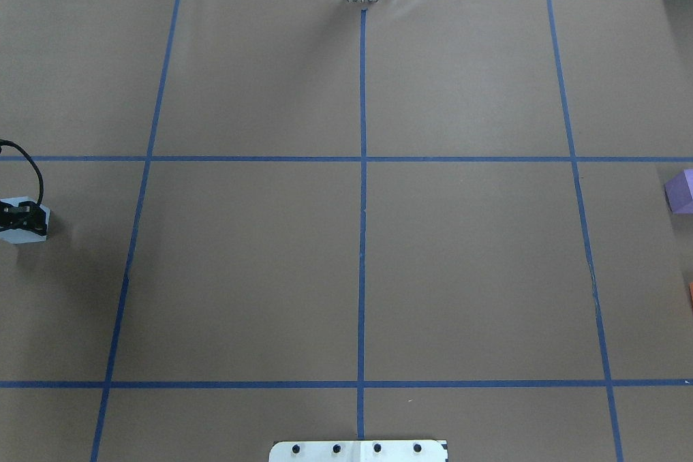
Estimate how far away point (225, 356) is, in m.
0.77
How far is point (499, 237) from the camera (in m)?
0.85
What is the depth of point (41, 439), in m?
0.72
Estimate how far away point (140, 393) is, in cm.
75.0
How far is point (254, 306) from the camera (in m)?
0.80
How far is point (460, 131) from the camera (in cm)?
92.7
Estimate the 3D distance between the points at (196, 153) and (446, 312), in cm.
54.9
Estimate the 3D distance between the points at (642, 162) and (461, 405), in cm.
57.0
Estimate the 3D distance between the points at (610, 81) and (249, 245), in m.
0.79
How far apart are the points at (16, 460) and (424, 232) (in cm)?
72.9
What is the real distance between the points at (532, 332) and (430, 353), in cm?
17.6
